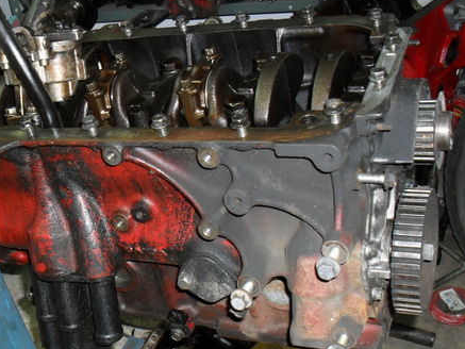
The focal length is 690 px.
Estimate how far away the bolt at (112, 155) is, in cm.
65.2
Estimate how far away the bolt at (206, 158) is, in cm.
60.4
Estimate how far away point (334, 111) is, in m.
0.521
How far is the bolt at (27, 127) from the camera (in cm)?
64.9
